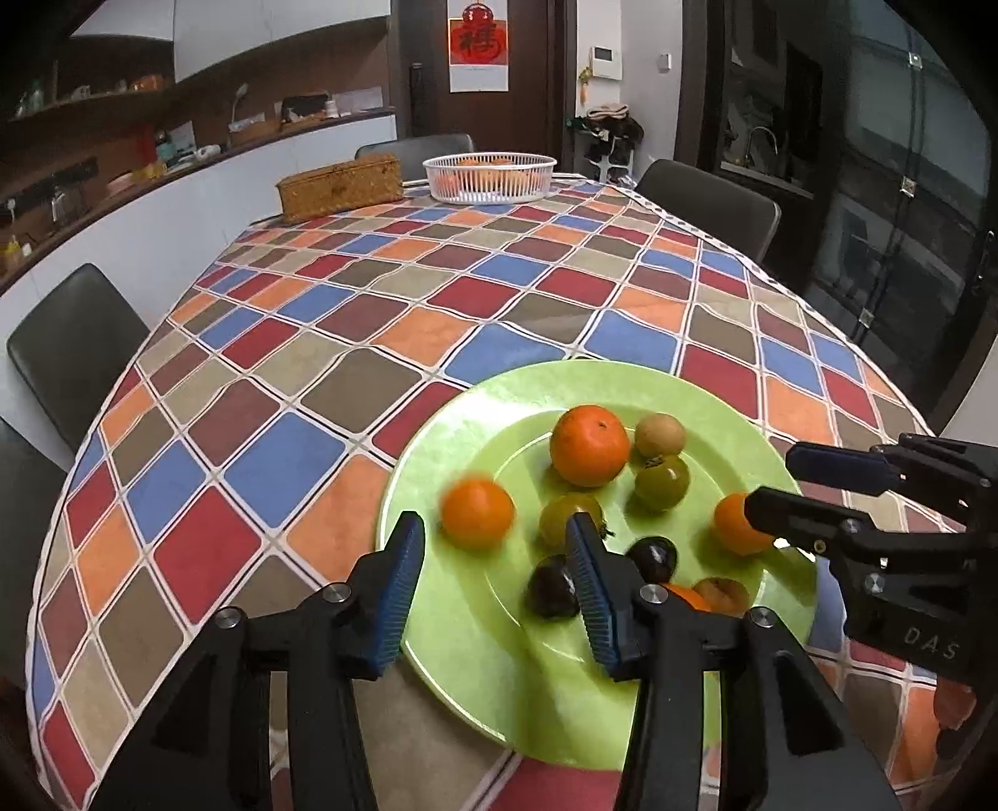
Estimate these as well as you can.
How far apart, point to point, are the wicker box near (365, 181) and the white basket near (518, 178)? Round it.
30 centimetres
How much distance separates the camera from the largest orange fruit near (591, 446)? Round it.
17 centimetres
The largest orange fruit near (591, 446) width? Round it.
4 centimetres
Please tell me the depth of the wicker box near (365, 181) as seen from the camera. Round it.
61 centimetres
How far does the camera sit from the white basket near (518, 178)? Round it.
57 centimetres
